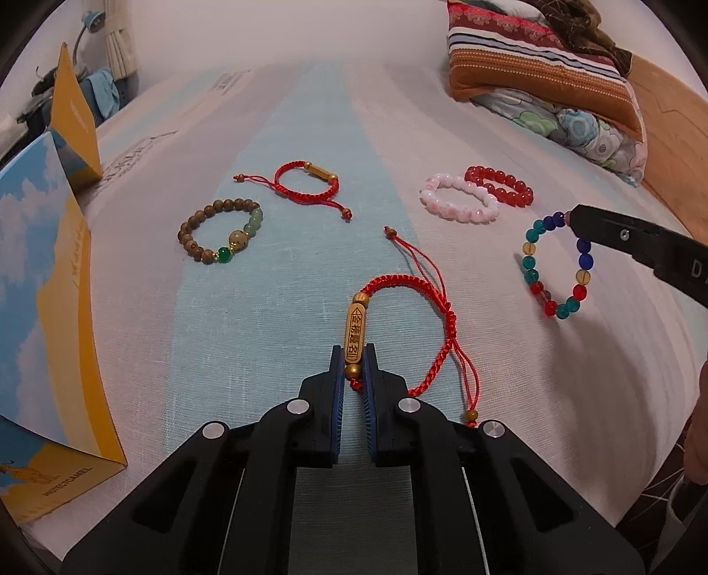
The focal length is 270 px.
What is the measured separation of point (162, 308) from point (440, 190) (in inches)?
8.84

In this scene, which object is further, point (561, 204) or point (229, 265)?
point (561, 204)

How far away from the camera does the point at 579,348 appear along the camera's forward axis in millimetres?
128

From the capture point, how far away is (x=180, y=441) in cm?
8.9

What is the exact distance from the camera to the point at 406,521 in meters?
0.08

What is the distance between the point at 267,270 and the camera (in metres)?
0.15

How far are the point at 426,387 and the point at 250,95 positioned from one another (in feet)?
2.36

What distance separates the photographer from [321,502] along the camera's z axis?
81mm

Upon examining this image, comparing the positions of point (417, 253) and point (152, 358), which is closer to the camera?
point (152, 358)

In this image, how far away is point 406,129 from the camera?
34.5 centimetres

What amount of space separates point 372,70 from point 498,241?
902 mm

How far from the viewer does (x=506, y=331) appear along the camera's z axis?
134mm

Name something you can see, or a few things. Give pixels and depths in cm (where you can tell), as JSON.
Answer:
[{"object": "red cord bracelet", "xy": [416, 310]}, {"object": "red bead bracelet", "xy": [500, 186]}, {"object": "striped bedsheet", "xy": [310, 133], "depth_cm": 30.5}]

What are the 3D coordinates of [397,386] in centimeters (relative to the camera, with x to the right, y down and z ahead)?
(1.6, 3.3, 8.8)

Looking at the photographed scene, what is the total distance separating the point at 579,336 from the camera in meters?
0.13

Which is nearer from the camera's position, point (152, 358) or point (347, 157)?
point (152, 358)

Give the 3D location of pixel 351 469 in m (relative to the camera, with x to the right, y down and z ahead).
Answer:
(0.000, 0.071, 0.091)

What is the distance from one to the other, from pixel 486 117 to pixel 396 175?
56.2 centimetres
